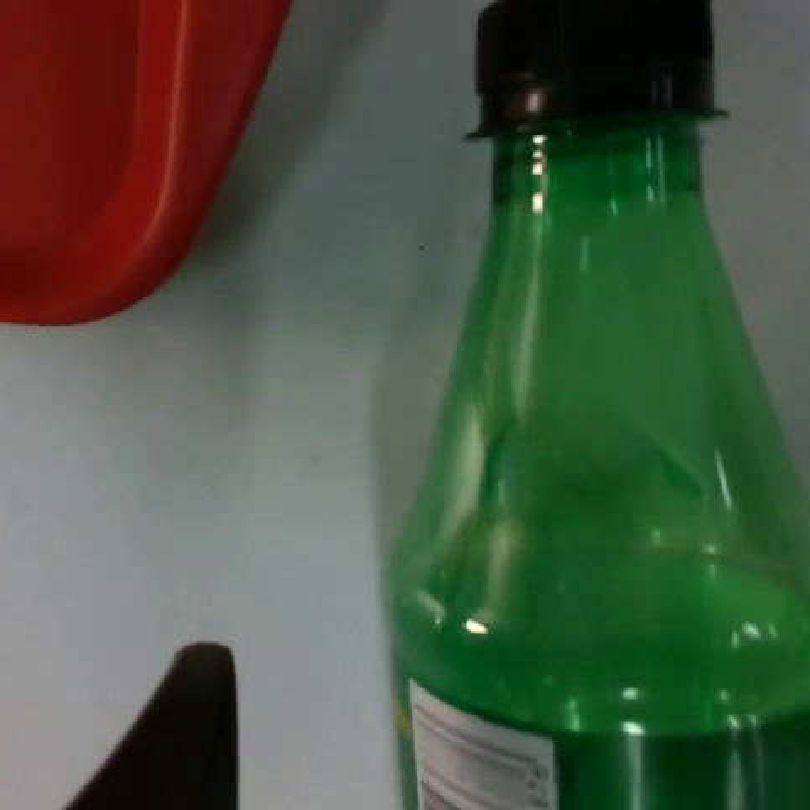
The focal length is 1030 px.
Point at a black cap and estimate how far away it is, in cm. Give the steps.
Pixel: (557, 59)
Edges: (478, 69), (713, 50)
Span in pixels = √((713 − 478)² + (69 − 50)²) = 236 px
Physical span ≈ 3.1 cm
Distance = focal length × physical span / span in pixels = 1030 × 3.1 / 236 = 13.5 cm
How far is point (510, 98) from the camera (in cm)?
14.2
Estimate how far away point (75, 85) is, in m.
0.17
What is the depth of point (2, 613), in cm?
19.9
